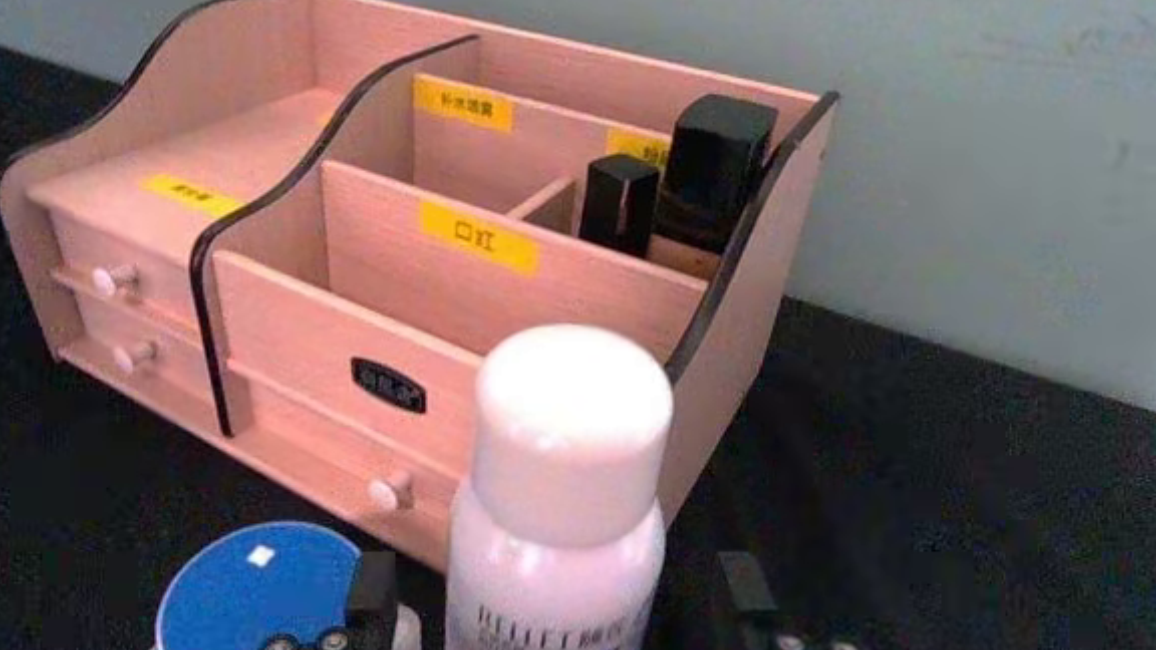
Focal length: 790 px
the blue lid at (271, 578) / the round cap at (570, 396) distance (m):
0.12
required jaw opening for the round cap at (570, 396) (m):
0.03
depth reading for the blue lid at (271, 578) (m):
0.21
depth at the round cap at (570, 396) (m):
0.13
